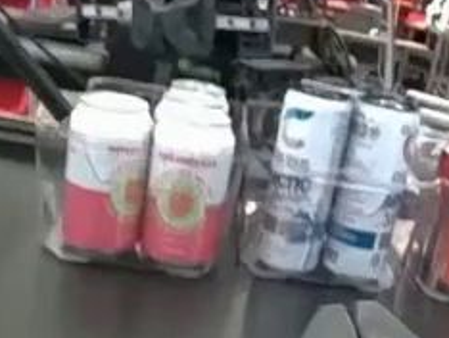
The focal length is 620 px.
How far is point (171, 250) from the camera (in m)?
0.516
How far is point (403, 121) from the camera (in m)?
0.501
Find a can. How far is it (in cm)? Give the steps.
Position in the image: (160, 169)
Opposite edges: (178, 265), (199, 105)
Apparent size = sqrt((199 - 178)^2 + (265 - 105)^2) = 161 px
True size: about 13.3 cm
Depth = focal length * true size / apparent size = 620 * 13.3 / 161 = 51.2 cm
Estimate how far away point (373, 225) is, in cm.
53.4
